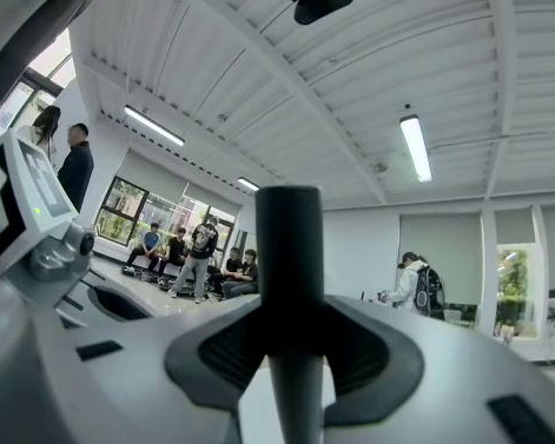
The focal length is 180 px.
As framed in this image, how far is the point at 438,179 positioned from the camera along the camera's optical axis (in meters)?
2.20

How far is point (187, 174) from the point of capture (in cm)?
433.2

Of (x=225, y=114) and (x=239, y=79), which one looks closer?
(x=239, y=79)

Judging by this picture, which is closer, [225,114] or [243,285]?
[225,114]

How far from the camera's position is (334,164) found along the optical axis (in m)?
2.81

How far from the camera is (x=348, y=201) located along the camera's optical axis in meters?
3.85

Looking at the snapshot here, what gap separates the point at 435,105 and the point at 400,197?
205.0cm

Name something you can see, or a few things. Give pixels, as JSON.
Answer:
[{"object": "dark rod", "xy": [286, 302]}]

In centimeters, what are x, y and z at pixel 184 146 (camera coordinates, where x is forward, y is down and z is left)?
(358.8, -163.5, 211.1)

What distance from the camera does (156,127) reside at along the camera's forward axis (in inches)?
95.35

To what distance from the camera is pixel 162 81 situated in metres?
1.91

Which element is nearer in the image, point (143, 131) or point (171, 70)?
point (171, 70)

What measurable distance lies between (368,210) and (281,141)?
8.032 feet

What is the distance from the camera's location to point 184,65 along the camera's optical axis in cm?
161.6

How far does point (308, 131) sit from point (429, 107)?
155.1cm

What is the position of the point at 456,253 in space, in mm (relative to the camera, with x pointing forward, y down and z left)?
(2171, 624, -3037)

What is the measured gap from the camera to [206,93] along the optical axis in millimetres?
2025

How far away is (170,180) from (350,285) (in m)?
4.92
